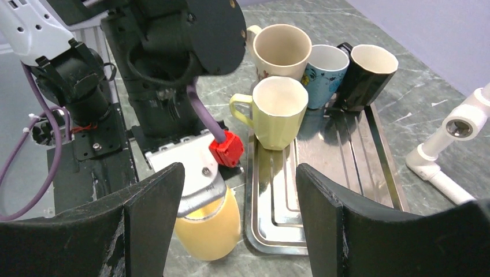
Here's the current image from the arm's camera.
<question>is the gripper right of the blue mug
(yes/no)</question>
<answer>No.</answer>
<question>State whether the metal tray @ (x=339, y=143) appears left or right of the gripper.</question>
<answer>Right.</answer>
<question>At what distance from the camera does the blue mug appear?</question>
<answer>43.5cm.</answer>
